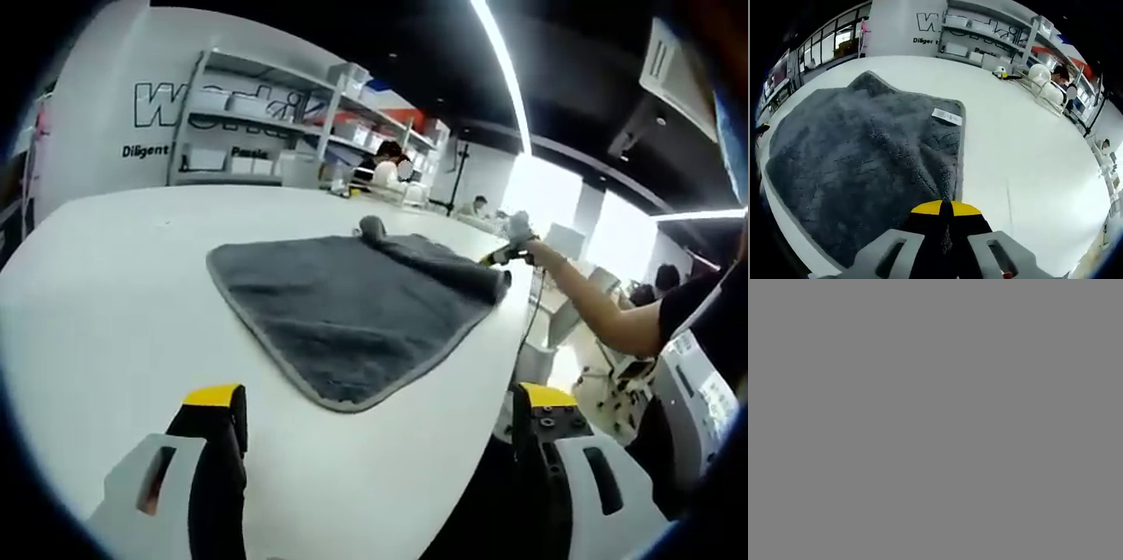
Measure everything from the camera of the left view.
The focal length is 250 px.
**Depth of the grey towel at 351,297 from the viewer, in metres? Tell me briefly.**
About 0.29 metres.

**Guess how far point 198,243 is from the lens. Use metres. Tell me briefly.**
Somewhere near 0.32 metres.

**Check which of point 301,119 and point 223,131 is farther from the camera. Answer in a sentence.**
I'd go with point 301,119.

**Estimate the distance between the camera and point 392,116. Use metres. Tell me briefly.**
Depth: 3.86 metres.

**Looking at this photo, what's the depth of point 573,160, in metres? Tell me briefly.**
Looks like 3.56 metres.

**Estimate the distance between the camera and point 381,337. Use metres. Tell me briefly.**
Approximately 0.23 metres.

**For this image, determine the depth of point 294,98. Use metres. Answer in a sentence.**
It's roughly 2.42 metres from the lens.

